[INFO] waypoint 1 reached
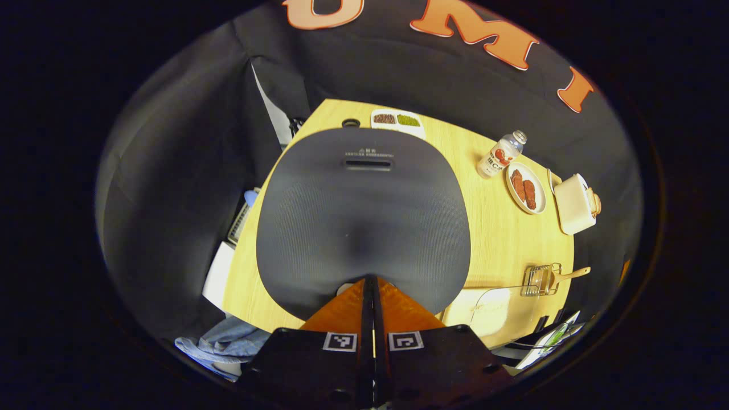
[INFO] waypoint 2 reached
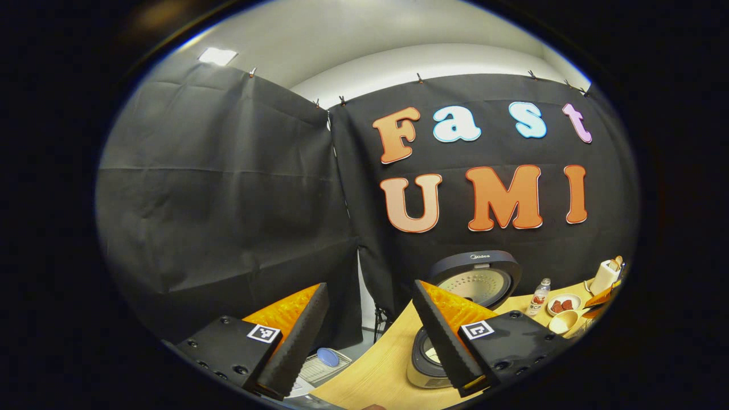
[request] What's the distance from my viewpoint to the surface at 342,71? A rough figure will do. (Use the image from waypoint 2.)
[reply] 129 cm.
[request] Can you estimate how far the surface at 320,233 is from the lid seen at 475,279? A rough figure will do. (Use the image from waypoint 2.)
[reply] 73 cm.
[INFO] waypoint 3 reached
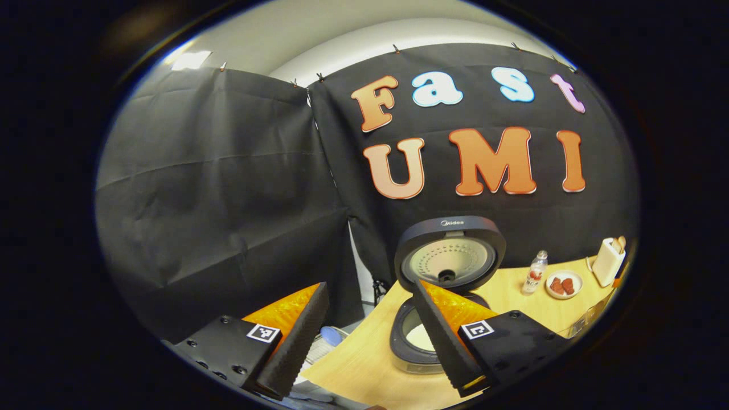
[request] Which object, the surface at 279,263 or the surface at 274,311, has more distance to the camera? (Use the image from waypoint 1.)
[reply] The surface at 274,311.
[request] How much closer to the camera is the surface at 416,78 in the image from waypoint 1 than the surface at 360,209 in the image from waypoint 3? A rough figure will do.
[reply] 70 cm.
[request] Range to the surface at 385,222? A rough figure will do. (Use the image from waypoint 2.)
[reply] 105 cm.
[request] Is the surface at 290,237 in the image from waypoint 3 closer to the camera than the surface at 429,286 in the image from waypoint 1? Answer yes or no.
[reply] No.
